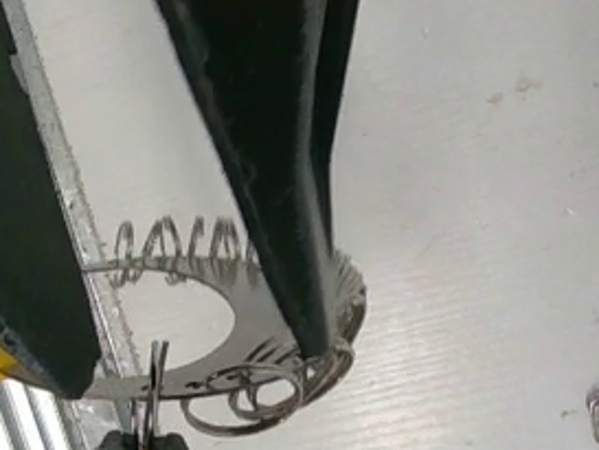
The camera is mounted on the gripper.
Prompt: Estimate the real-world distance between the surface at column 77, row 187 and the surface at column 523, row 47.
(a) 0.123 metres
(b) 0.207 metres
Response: b

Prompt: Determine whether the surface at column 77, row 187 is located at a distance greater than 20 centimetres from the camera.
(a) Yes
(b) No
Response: a

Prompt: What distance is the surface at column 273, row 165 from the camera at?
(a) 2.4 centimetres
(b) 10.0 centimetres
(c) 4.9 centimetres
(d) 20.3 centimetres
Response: b

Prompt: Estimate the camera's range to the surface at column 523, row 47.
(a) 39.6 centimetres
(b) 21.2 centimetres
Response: a

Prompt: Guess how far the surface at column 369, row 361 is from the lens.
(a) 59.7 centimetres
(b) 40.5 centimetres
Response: b

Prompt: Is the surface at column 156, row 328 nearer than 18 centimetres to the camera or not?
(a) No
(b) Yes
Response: a

